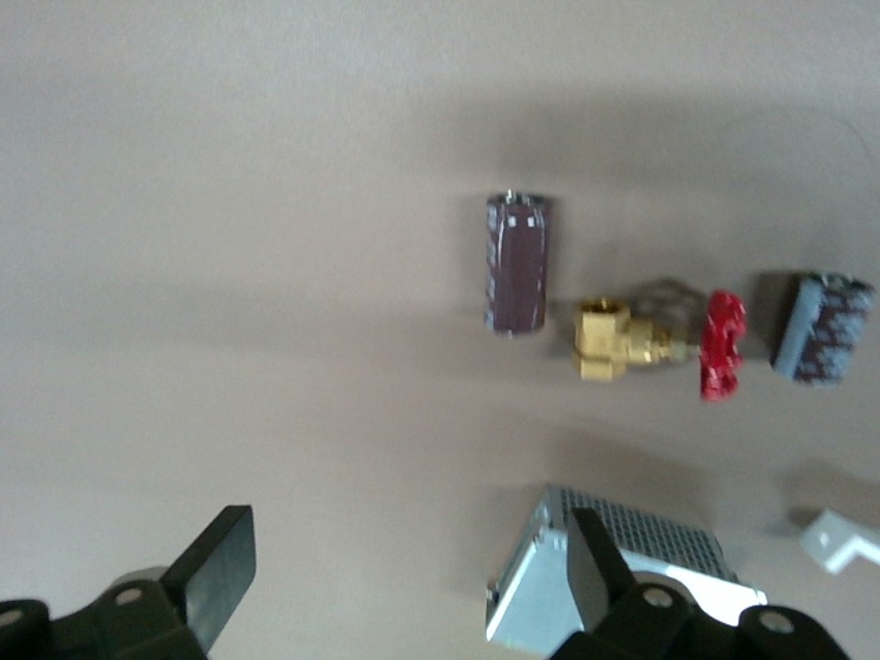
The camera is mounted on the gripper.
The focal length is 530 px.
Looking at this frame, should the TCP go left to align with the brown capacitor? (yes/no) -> No.
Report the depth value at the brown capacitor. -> Depth: 24.0 centimetres.
